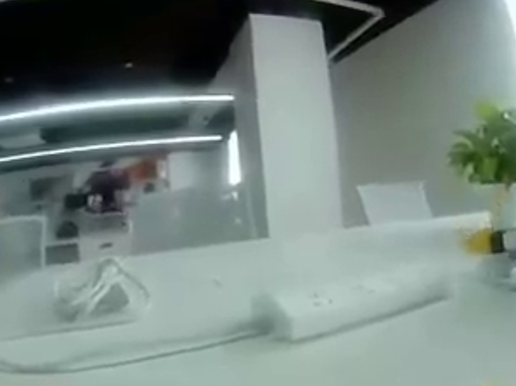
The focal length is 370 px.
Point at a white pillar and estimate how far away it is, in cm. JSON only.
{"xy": [276, 66], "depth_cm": 311.3}
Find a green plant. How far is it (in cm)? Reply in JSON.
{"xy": [508, 149], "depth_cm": 77.2}
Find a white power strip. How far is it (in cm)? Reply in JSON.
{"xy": [296, 314], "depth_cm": 30.5}
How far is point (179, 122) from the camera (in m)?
4.458
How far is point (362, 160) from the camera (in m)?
3.099
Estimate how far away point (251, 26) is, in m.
3.017
